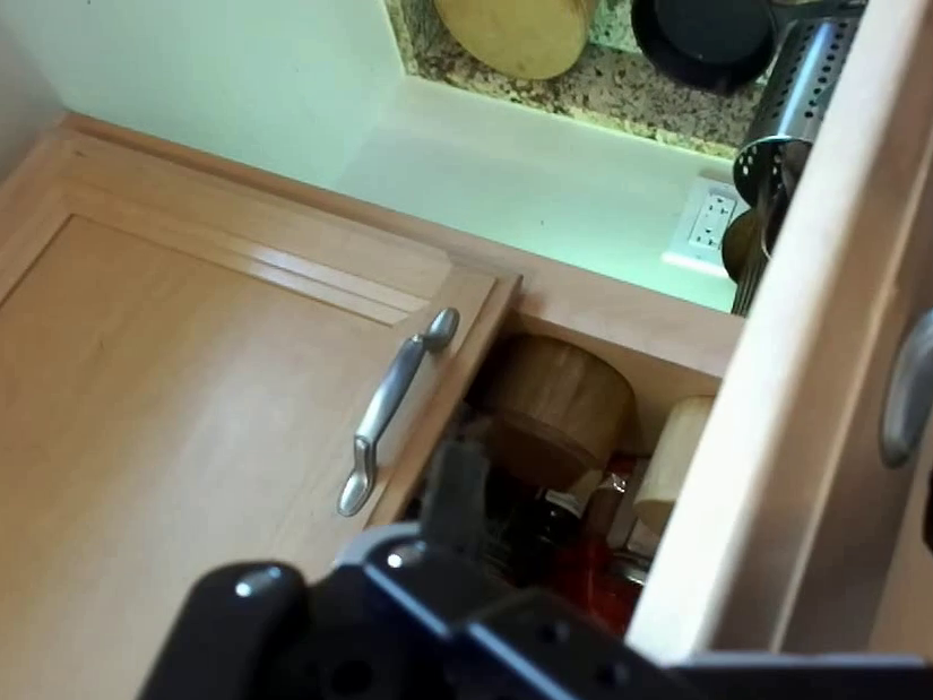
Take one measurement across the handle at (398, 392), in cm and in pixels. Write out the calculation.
True span ≈ 12.2 cm
Opposite edges: (337, 509), (443, 309)
Span in pixels = sqrt((443 - 337)^2 + (509 - 309)^2) = 226 px
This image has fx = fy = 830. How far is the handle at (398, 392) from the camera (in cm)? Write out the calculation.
Distance from the camera = focal length * true span / span in pixels = 830 * 12.2 / 226 = 44.8 cm
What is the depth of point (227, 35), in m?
0.711
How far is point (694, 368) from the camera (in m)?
0.467
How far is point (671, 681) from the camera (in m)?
0.084
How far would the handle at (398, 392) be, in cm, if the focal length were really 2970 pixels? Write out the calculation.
Distance from the camera = focal length * true span / span in pixels = 2970 * 12.2 / 226 = 160.3 cm
